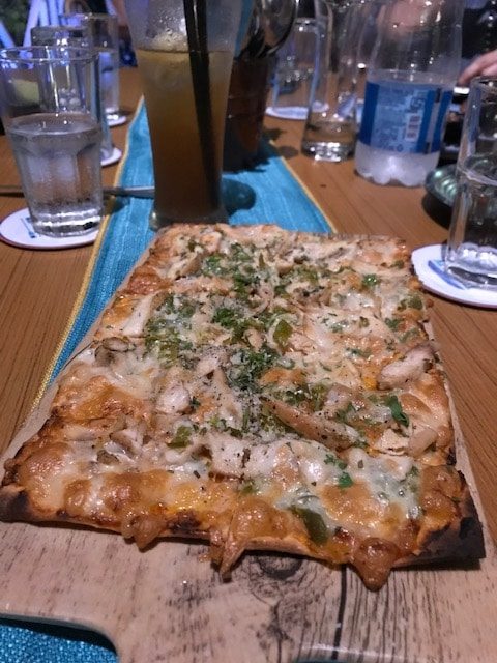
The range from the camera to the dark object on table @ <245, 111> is 93.1 cm.
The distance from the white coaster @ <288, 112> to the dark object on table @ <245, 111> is 30.6 cm.
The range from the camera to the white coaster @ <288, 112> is 122.4 cm.
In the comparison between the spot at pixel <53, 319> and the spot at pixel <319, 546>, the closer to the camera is the spot at pixel <319, 546>.
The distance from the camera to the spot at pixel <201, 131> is 79.3 cm.
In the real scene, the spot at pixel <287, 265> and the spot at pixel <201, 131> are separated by 15.4 cm, point to point.
